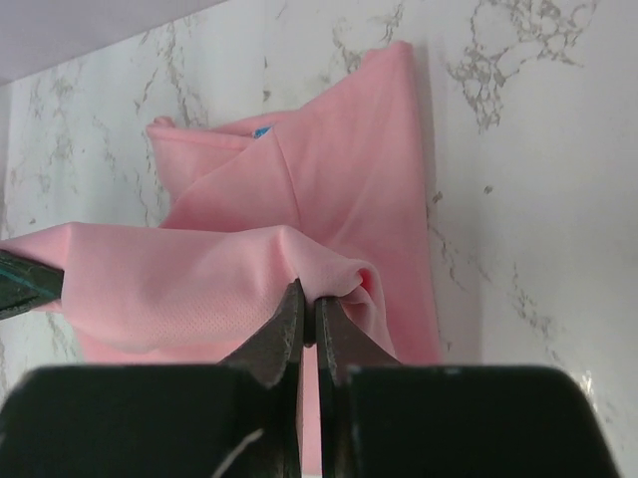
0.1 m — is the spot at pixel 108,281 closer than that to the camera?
no
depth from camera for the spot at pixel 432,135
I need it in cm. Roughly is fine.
23
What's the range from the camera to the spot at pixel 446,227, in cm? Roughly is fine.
22
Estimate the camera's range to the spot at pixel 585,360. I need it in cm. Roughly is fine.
19
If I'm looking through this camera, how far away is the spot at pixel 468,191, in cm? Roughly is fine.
22
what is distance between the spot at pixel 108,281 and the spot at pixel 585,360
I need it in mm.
232
